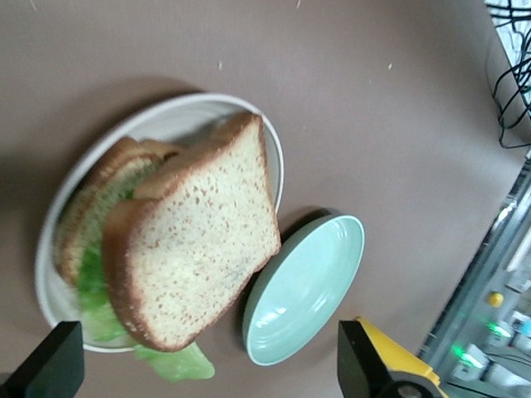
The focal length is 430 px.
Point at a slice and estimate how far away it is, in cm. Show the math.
Pixel: (184, 245)
Endpoints: (113, 305), (267, 176)
Size in the image = √((267 − 113)² + (305 − 176)²) = 201 px
Physical size ≈ 13.0 cm
Depth = focal length × physical size ÷ size in the image = 430 × 13.0 ÷ 201 = 27.8 cm
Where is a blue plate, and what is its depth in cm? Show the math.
Pixel: (300, 287)
Endpoints: (252, 359), (348, 215)
Size in the image = √((348 − 252)² + (359 − 215)²) = 173 px
Physical size ≈ 19.6 cm
Depth = focal length × physical size ÷ size in the image = 430 × 19.6 ÷ 173 = 48.7 cm
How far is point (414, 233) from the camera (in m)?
0.770
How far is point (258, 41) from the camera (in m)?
0.309
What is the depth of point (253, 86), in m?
0.326
